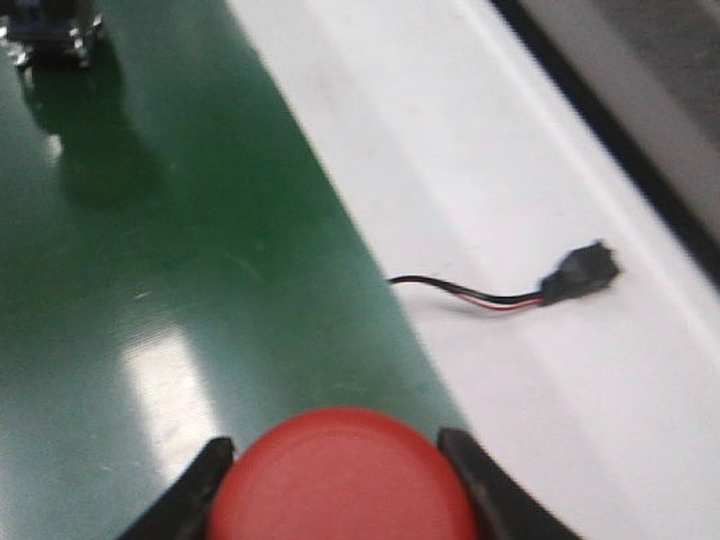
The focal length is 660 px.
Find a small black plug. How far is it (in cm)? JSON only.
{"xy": [587, 270], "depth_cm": 30.8}
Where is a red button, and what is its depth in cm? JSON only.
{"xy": [341, 535], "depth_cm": 8.5}
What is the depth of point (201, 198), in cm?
24.1
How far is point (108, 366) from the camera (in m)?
0.208
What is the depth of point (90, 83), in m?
0.264
